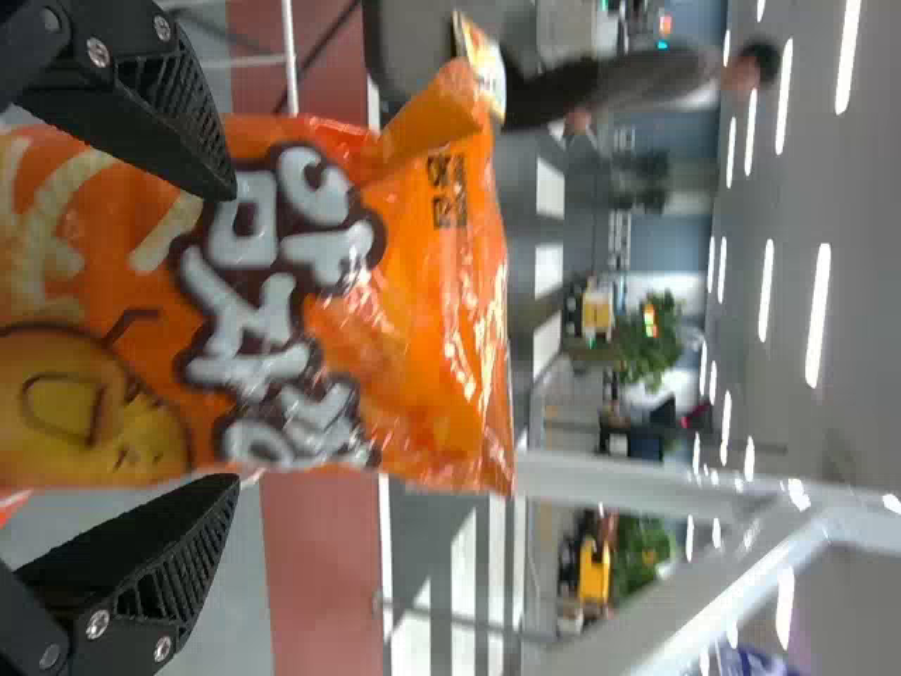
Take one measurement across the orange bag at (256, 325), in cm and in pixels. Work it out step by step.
True size ≈ 12.1 cm
Endpoints: (256, 119), (256, 465)
Size in pixels = 465 − 119 = 346 px
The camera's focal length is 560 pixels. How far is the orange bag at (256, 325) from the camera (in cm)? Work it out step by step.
Depth = focal length × true size / size in pixels = 560 × 12.1 / 346 = 19.6 cm
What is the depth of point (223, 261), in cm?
18.1
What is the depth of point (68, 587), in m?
0.101
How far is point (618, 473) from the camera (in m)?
0.228
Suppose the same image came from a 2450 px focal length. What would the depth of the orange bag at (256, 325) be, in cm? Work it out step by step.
Depth = focal length × true size / size in pixels = 2450 × 12.1 / 346 = 85.7 cm
